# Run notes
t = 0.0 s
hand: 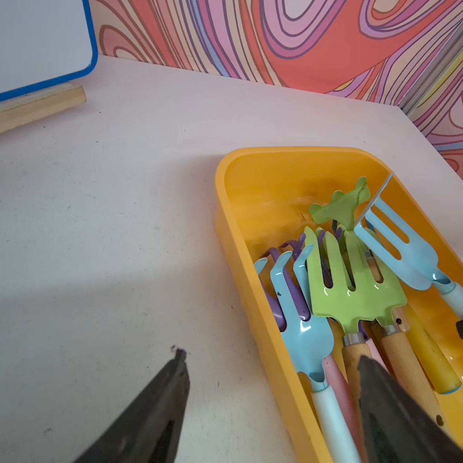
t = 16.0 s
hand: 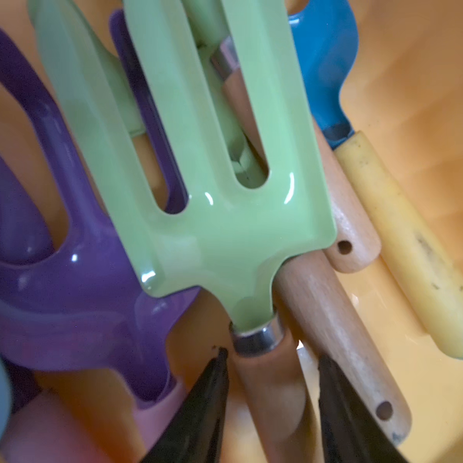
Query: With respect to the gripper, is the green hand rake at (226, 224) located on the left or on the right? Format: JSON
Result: {"answer": "left"}
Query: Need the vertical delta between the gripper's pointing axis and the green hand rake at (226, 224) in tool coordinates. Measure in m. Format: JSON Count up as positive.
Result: {"up_m": 0.052}
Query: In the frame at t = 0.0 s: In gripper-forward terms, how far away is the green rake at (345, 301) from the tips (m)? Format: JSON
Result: {"answer_m": 0.124}
